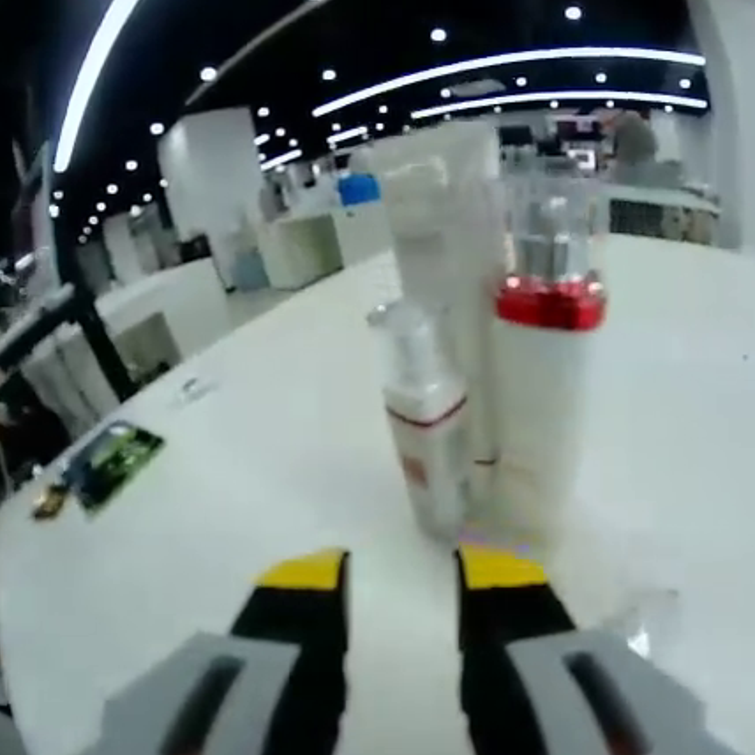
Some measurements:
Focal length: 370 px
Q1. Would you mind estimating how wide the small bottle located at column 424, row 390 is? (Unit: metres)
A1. Approx. 0.029m

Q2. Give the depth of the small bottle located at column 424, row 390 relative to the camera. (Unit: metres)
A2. Approx. 0.135m

